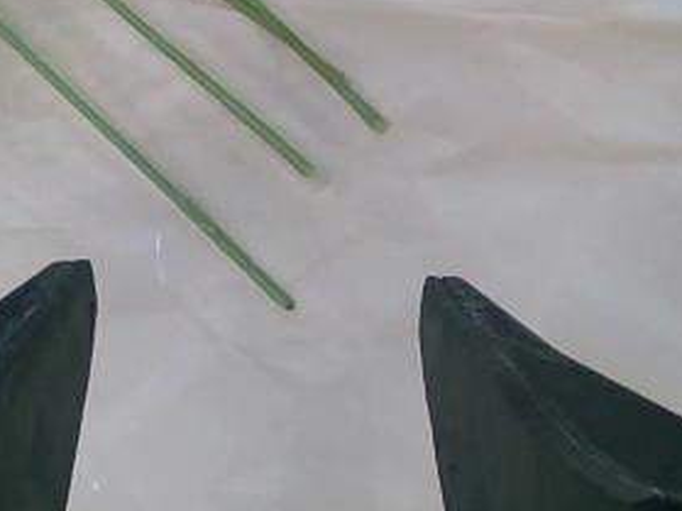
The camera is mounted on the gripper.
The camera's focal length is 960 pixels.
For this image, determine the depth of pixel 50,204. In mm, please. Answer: It's about 404 millimetres away.
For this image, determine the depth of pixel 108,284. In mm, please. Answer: It's about 393 millimetres away.
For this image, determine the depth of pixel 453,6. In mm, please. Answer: It's about 410 millimetres away.
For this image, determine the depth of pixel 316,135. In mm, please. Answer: It's about 402 millimetres away.
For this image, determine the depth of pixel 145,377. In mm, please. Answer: It's about 382 millimetres away.
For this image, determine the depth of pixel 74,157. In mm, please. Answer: It's about 408 millimetres away.
